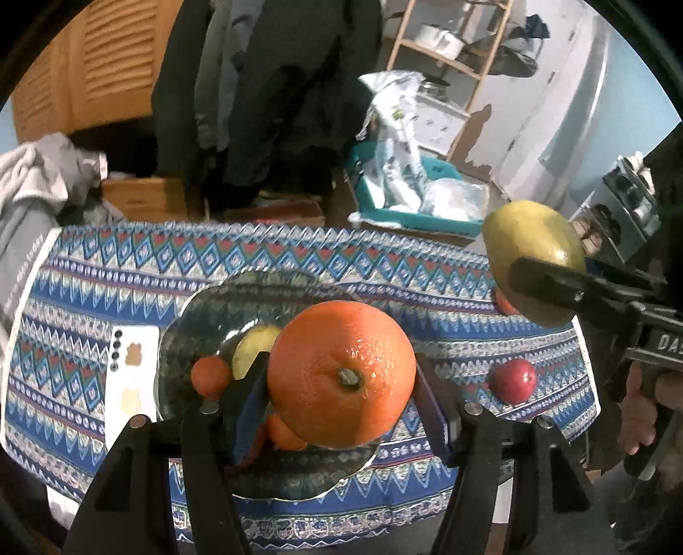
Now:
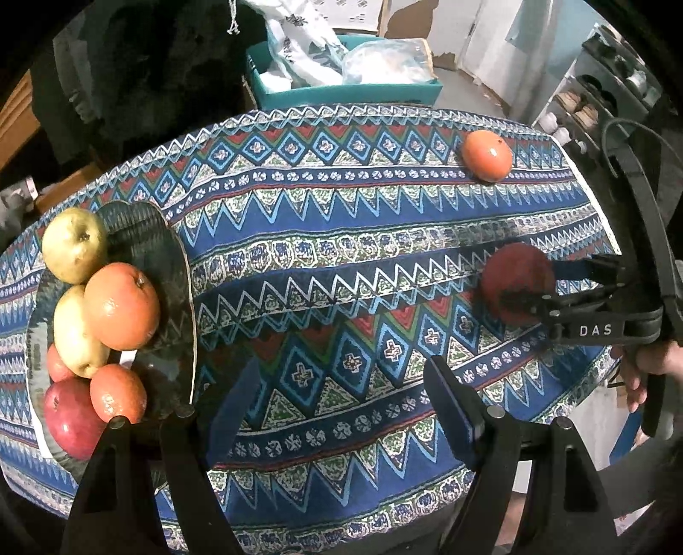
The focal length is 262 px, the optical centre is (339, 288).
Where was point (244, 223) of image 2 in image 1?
hidden
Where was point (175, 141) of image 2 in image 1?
[320, 230]
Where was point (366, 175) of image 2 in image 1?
[442, 302]
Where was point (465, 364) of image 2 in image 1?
hidden
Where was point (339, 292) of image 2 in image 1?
hidden
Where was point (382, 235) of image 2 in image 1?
[448, 343]
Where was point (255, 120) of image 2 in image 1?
[382, 241]
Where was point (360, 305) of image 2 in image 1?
hidden
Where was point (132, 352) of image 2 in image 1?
hidden
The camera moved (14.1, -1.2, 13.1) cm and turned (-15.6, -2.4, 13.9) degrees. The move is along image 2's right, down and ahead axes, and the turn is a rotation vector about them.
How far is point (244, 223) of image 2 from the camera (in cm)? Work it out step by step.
Same point in image 1: hidden, so can't triangulate
Depth by eye ≈ 19.1 cm
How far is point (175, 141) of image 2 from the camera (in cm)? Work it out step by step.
Same point in image 1: (320, 230)
Lens distortion: too large to triangulate
Depth by eye ≈ 22.1 cm
